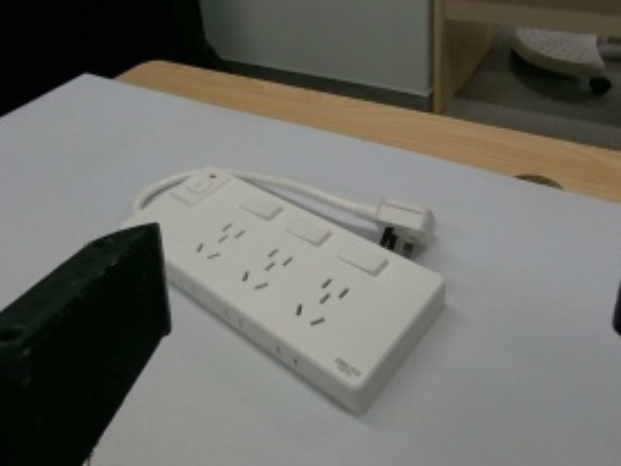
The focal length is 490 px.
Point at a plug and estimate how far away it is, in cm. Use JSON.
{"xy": [403, 219], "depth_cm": 30.9}
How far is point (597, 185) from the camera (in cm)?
39.8
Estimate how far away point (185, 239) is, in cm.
32.5
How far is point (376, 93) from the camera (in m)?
1.730
